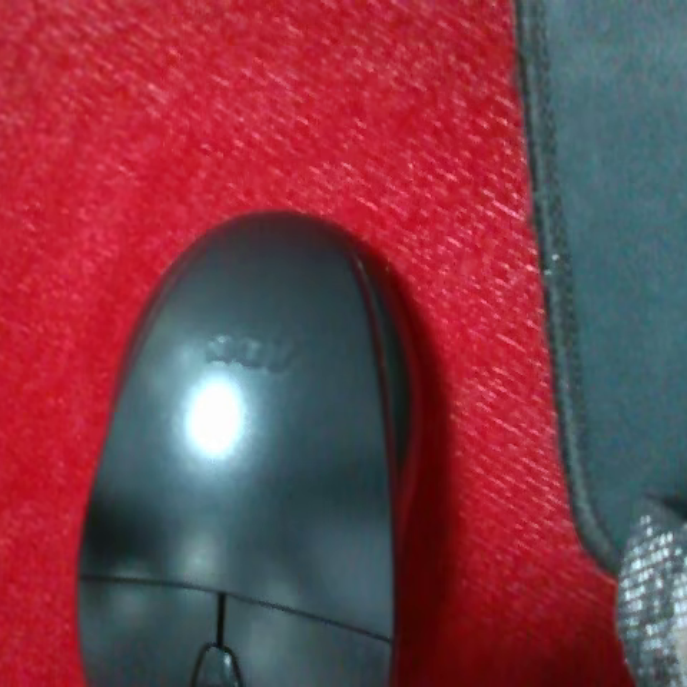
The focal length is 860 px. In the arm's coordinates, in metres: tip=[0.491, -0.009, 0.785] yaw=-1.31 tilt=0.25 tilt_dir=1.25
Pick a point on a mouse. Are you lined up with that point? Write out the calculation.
Mouse: pixel (252, 458)
Going straight down, the gripper lands at: (300, 518)
Offset right in the image ≈ -0.008 m
Offset up in the image ≈ 0.008 m
Image right, in the arm's axes = (cos(yaw), sin(yaw)) = (cos(-1.31), sin(-1.31)) = (0.258, -0.966)
Image up, in the arm's axes = (-sin(yaw), cos(yaw)) = (0.966, 0.258)
Move = offset right × image right + offset up × image up = -0.008 × (0.258, -0.966) + 0.008 × (0.966, 0.258) = (0.006, 0.010) m
New position = tip + move = (0.491, -0.009) + (0.006, 0.010) = (0.497, 0.001) m
Distance to move = √(0.006² + 0.010²) = 0.012 m
Lined up (within 0.02 m)? 0.012 < 0.02, so yes
